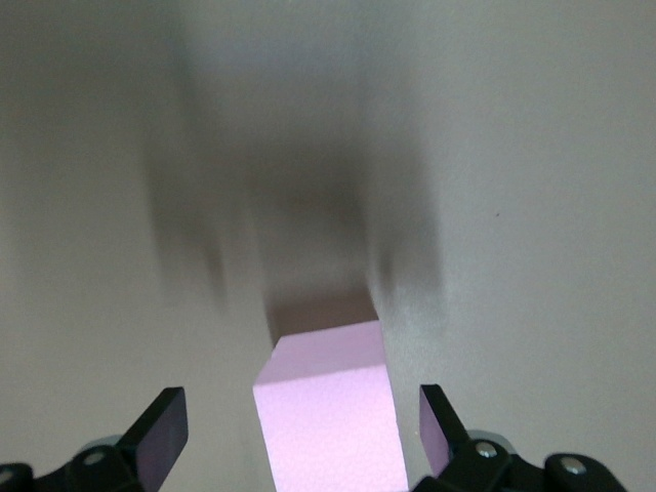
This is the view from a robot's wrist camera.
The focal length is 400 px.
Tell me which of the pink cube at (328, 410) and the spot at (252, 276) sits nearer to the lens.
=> The pink cube at (328, 410).
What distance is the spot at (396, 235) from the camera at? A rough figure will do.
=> 219 millimetres.
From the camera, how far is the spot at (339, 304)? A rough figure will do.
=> 227 millimetres.
